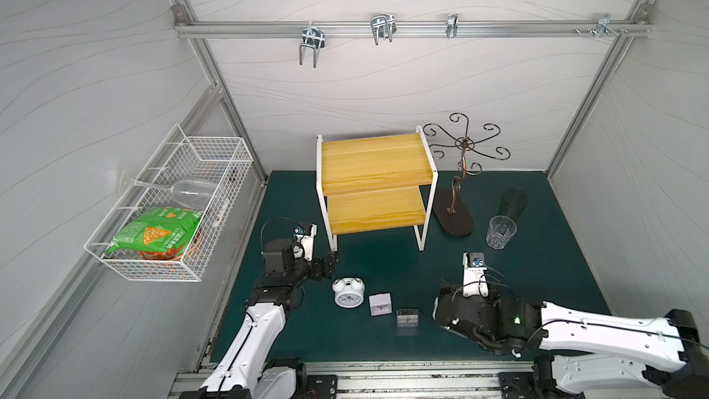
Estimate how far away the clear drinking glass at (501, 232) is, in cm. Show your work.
Actual size ≈ 11.3 cm
Edge pixels: (498, 249), (504, 215)
Apparent size = √((504 - 498)² + (249 - 215)²) = 35 px
Focal length ≈ 300 px
Distance from the camera = focal length × actual size / apparent size = 300 × 11.3 / 35 = 96.9 cm
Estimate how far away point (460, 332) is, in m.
0.53
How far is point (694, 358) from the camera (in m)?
0.41
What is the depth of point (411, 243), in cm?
103.0
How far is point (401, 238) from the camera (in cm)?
103.9
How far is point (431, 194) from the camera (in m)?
0.80
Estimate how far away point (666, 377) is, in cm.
45.9
